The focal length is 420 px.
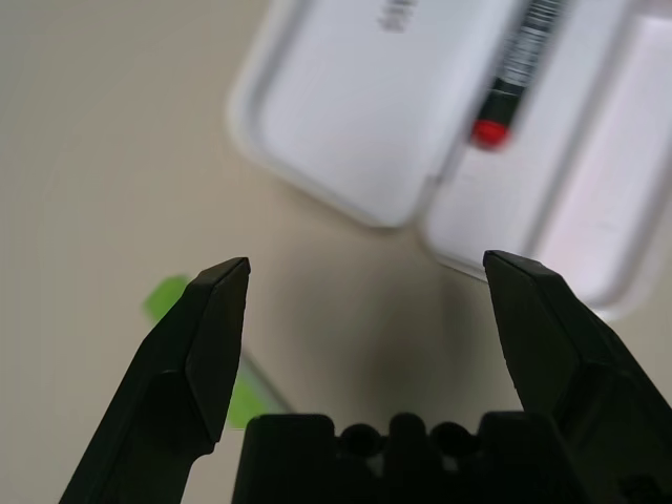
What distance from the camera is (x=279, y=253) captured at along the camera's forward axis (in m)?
0.204

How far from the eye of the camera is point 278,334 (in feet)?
0.643

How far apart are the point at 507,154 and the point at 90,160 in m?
0.243

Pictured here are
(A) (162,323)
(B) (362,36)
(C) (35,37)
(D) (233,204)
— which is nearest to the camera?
(A) (162,323)

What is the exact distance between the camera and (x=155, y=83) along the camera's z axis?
0.252 m

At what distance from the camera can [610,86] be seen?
17.2cm

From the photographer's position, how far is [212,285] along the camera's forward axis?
0.318ft

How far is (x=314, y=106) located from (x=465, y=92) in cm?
7.3

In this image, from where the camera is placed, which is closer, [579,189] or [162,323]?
[162,323]

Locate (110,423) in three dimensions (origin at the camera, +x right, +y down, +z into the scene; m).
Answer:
(-0.037, 0.028, 0.066)

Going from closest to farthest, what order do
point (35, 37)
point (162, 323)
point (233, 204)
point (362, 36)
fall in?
point (162, 323) < point (362, 36) < point (233, 204) < point (35, 37)

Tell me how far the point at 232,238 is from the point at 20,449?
6.78 inches

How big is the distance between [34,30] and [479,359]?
0.376 metres

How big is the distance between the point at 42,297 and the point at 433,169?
0.787 ft

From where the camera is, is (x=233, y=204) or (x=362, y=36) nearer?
(x=362, y=36)

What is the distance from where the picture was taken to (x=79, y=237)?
9.73 inches

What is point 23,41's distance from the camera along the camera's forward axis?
303 millimetres

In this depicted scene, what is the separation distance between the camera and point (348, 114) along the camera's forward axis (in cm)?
15.6

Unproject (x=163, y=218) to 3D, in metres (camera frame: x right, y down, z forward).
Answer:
(-0.098, -0.020, 0.230)

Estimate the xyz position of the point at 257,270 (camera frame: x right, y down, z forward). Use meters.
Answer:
(-0.040, 0.008, 0.206)

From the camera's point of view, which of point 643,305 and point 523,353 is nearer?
point 523,353

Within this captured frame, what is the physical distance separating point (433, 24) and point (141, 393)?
0.172 meters

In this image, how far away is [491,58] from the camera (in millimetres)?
179
